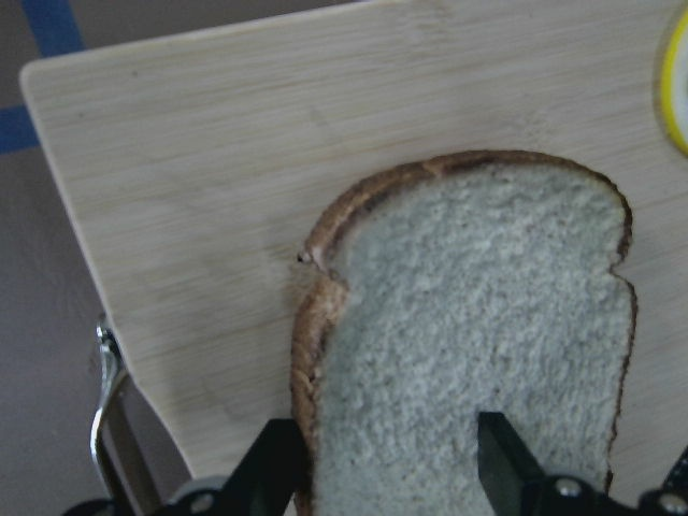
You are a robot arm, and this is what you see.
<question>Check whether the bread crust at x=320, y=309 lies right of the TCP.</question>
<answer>No</answer>
